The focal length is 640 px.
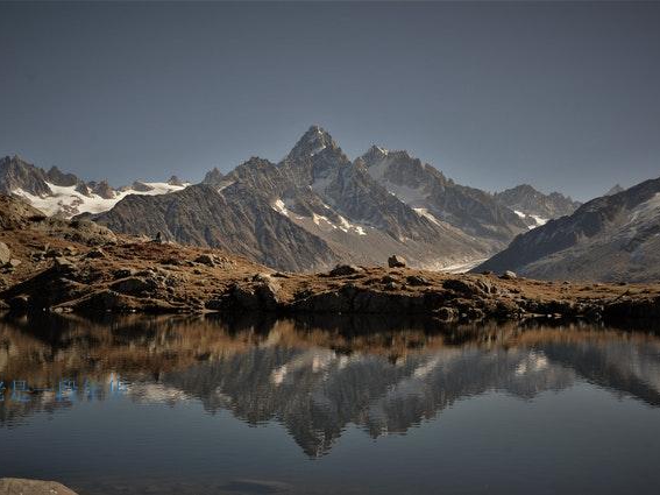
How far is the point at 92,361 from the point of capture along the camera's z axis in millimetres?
71361

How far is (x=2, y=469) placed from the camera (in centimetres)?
3554

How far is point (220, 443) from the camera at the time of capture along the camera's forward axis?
140ft

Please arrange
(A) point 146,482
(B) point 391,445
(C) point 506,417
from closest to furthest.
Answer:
(A) point 146,482 → (B) point 391,445 → (C) point 506,417

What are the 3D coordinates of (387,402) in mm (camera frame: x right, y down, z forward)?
(5134, 13999, 57495)

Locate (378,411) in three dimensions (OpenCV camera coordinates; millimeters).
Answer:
(4111, 13868, 53716)

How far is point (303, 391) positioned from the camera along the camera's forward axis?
6101 centimetres

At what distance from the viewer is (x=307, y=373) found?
70.8 metres

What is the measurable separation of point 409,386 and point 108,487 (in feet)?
122

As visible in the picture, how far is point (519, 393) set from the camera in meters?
63.5

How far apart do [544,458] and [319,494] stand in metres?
16.2

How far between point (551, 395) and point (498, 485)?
96.5 feet

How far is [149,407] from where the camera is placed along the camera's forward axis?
52268 mm

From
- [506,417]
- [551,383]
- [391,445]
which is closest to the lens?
[391,445]

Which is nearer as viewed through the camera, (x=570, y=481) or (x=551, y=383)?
(x=570, y=481)

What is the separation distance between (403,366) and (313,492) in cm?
4358

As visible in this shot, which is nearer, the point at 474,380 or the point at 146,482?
the point at 146,482

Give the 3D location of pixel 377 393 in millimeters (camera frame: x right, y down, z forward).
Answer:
(4582, 14040, 61325)

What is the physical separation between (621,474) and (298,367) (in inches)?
1655

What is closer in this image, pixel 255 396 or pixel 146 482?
pixel 146 482

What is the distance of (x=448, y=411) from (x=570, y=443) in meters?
11.8

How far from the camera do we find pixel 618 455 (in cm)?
4185

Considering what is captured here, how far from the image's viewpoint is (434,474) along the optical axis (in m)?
36.9
